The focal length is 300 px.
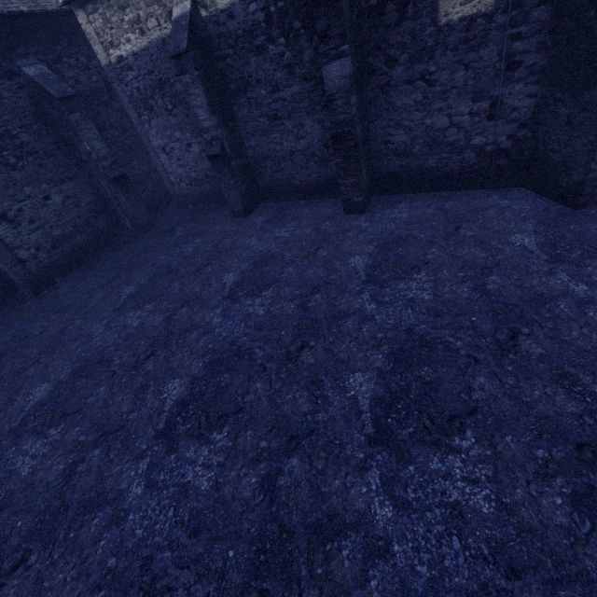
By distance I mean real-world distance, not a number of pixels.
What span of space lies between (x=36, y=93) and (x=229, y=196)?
6711 millimetres

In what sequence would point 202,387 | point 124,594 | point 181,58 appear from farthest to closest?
point 181,58 > point 202,387 > point 124,594

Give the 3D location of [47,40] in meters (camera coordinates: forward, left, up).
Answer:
(9.73, 8.19, 8.40)

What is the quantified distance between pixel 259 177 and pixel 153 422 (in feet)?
28.5

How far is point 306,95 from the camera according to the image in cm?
833

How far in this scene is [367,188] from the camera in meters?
8.80

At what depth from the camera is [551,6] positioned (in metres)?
5.59

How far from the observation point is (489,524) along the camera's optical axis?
2.99 m

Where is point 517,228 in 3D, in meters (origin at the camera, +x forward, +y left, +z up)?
(6.44, -4.72, 1.52)

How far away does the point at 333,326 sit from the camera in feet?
18.3

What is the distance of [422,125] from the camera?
767 cm

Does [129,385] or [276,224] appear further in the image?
[276,224]

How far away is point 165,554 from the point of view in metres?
3.50

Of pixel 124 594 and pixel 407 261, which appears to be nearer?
pixel 124 594

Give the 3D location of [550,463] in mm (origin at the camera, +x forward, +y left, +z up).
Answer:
(3242, -2741, -1788)

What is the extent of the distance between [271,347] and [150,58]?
10290 millimetres

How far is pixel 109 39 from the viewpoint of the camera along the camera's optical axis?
9648 mm

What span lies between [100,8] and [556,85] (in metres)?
12.5

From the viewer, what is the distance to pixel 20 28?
9.14 metres

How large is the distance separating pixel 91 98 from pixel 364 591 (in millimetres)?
15435

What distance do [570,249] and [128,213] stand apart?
13.6m

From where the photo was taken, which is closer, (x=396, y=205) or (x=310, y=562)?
(x=310, y=562)

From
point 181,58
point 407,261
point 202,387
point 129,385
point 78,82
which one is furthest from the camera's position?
point 78,82
